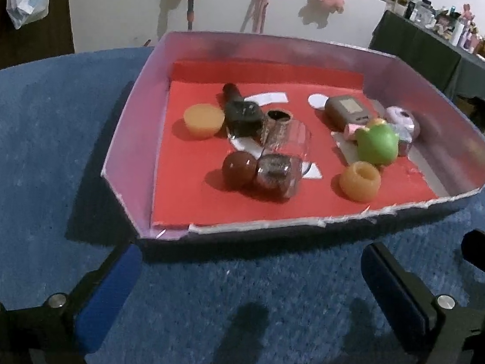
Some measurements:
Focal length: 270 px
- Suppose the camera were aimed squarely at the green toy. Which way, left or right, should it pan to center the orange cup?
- Left
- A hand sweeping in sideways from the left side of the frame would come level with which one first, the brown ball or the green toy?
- The brown ball
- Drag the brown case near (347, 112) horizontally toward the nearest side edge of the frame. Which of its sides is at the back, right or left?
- Left
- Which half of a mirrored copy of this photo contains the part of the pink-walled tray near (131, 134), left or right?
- Right
